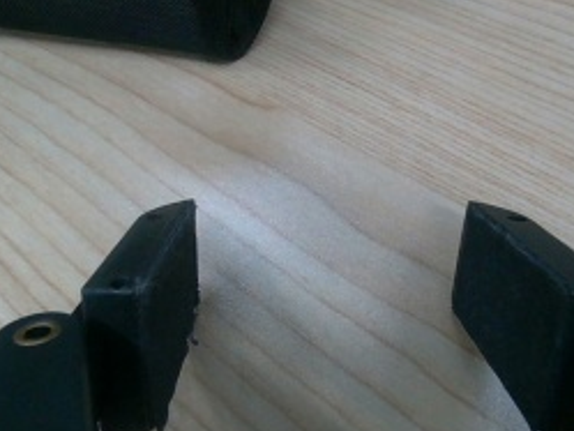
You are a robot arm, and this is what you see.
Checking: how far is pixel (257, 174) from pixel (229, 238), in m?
About 0.019 m.

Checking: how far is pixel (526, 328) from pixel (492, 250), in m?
About 0.014 m.

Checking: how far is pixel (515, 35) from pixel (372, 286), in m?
About 0.091 m.

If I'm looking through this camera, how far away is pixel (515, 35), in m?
0.146 m.

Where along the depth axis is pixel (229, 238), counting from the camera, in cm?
Estimated at 11.4 cm.

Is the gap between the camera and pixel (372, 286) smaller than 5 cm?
no

